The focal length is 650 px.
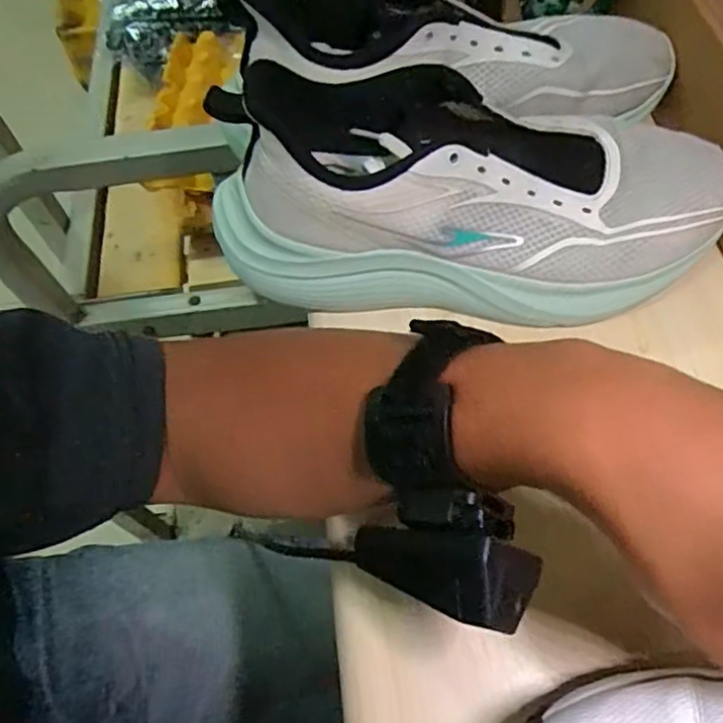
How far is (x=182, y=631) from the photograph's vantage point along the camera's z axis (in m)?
0.487

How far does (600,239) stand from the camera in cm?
33.0

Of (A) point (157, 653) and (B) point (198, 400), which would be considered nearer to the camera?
(B) point (198, 400)

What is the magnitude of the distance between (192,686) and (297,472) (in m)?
0.279

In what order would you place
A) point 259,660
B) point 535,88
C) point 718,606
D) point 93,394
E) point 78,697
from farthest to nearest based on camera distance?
1. point 259,660
2. point 78,697
3. point 535,88
4. point 93,394
5. point 718,606

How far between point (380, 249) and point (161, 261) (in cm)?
58.2

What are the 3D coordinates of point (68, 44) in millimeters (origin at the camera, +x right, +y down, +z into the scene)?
(-637, -694, 1449)

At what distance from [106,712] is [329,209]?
1.213 ft

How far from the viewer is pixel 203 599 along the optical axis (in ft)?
1.642

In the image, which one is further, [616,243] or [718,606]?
[616,243]

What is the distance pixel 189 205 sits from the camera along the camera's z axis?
801 millimetres

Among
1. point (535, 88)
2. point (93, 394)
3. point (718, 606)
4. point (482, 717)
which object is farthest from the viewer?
point (535, 88)

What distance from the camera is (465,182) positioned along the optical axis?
0.310m

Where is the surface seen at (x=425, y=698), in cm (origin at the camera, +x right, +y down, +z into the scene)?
(2.8, 14.3, 27.9)

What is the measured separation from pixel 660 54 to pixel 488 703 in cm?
36.9

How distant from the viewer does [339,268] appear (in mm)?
341

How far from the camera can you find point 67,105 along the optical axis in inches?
58.80

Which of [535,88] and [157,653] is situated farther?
[157,653]

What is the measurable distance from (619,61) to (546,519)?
0.898 feet

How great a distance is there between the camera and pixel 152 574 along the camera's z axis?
51.2 centimetres

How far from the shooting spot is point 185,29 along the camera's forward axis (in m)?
0.927

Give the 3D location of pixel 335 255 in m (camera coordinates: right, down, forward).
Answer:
(-0.013, -0.055, 0.335)

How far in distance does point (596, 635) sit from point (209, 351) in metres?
0.222
